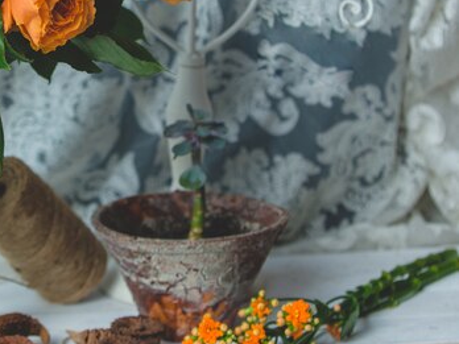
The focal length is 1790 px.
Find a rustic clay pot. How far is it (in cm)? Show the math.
Location: (185, 261)
Edges: (110, 253), (267, 255)
Span in pixels = sqrt((267 - 110)^2 + (255 - 253)^2) = 157 px
Real span ≈ 13.6 cm
Depth = focal length * real span / span in pixels = 1790 * 13.6 / 157 = 155.1 cm
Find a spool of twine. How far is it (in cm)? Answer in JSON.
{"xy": [41, 233], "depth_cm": 161.1}
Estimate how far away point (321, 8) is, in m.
1.801
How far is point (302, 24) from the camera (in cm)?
180.4
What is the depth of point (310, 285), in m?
1.708
